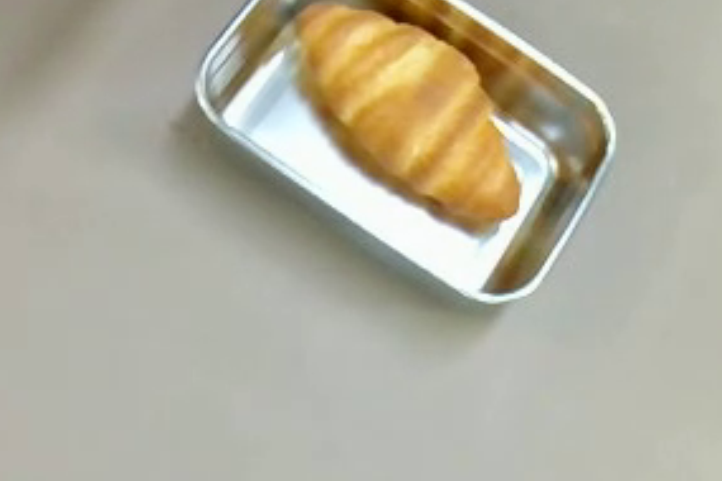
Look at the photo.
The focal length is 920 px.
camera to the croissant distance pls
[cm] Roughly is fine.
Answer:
43cm.
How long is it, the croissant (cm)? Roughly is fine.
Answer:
13cm.
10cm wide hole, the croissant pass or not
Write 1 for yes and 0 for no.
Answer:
1
